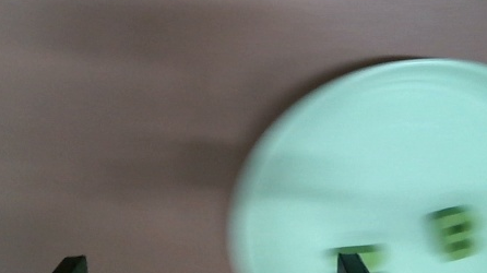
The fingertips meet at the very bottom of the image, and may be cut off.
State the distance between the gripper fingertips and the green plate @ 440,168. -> About 0.153 meters.
